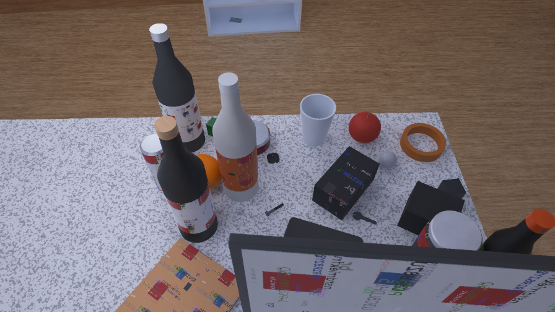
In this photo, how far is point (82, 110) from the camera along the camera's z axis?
7.295 feet

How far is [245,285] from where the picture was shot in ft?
1.13

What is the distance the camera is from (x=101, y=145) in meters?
0.89

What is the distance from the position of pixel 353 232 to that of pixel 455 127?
167.6cm

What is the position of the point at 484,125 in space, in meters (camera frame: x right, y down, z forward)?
(1.169, -0.170, 2.183)

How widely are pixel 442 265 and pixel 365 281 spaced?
2.49 inches

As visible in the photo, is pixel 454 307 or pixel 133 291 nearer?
pixel 454 307

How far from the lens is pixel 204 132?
916 millimetres

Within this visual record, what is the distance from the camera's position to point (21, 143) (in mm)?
890

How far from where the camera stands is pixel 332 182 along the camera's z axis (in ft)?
2.49

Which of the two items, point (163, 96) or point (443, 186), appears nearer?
point (163, 96)

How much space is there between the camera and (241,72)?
2434 millimetres

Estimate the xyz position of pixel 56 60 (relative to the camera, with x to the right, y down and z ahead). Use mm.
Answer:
(-1426, -612, 2485)

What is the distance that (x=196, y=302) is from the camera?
663 millimetres

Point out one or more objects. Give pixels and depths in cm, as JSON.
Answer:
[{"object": "key", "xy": [360, 216], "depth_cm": 77.9}, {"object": "bottle", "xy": [235, 143], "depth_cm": 65.2}, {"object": "box", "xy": [426, 207], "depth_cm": 72.4}]

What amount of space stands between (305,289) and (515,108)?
240.6 cm

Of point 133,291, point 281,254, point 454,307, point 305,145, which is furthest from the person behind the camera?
point 305,145

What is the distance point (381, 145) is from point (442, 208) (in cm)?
22.4
